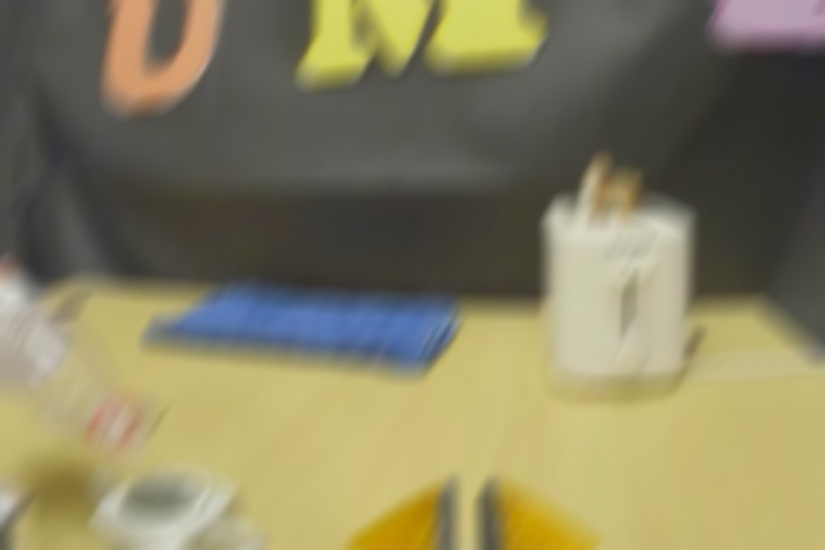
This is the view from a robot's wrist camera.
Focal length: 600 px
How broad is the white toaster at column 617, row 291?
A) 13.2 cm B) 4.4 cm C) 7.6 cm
A
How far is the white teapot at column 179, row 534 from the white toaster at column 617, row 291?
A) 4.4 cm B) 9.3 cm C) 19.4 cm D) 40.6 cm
D
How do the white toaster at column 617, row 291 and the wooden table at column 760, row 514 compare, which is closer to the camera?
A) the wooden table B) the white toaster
A
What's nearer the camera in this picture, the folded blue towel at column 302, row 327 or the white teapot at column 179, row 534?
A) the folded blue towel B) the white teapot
B
